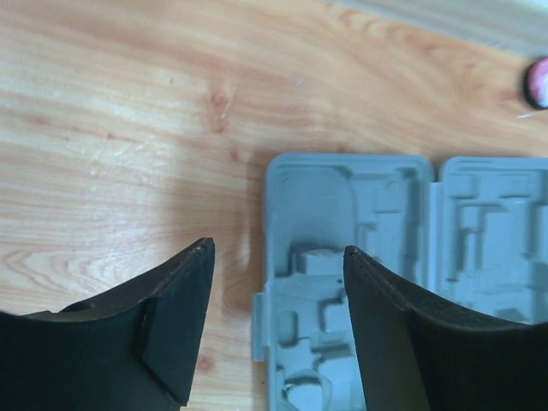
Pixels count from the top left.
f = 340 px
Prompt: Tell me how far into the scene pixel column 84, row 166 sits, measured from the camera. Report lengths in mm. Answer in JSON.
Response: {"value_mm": 199}

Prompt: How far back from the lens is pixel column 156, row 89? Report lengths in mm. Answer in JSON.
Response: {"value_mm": 207}

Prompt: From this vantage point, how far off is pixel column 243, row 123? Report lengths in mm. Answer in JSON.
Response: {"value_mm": 223}

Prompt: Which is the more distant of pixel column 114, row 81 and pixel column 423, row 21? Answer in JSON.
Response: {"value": "pixel column 423, row 21"}

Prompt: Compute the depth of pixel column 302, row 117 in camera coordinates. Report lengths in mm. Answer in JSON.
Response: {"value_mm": 234}

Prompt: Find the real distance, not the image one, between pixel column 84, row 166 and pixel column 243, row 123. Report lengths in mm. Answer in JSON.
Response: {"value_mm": 101}

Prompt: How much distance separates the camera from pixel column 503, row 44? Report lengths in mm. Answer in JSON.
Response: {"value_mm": 268}

